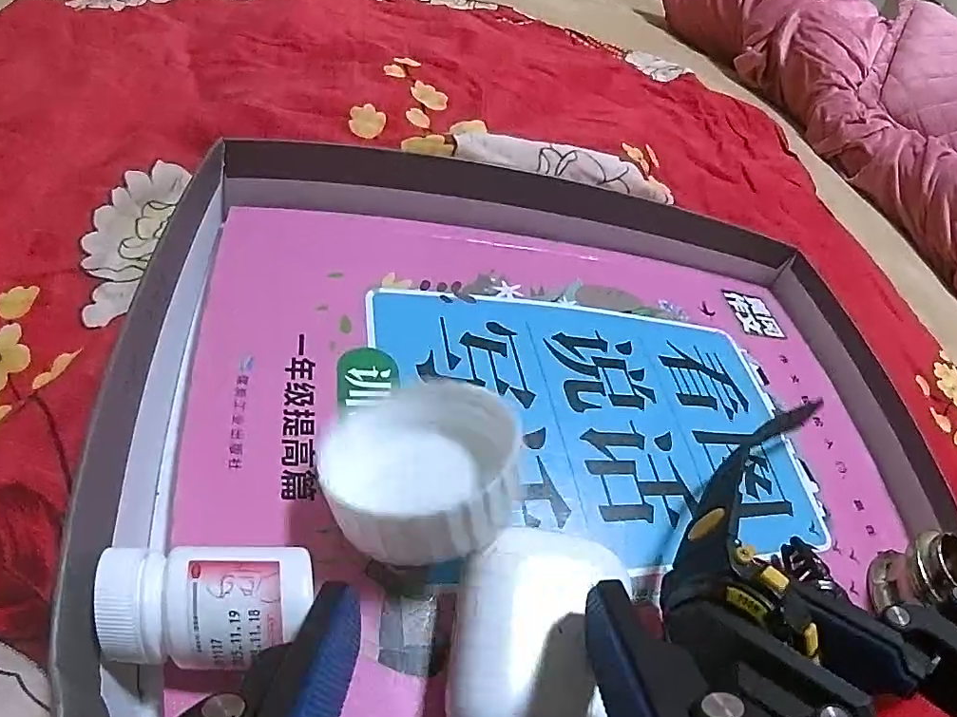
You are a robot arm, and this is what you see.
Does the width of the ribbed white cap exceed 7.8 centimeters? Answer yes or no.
no
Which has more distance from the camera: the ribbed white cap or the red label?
the ribbed white cap
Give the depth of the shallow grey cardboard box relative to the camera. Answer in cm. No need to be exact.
14 centimeters
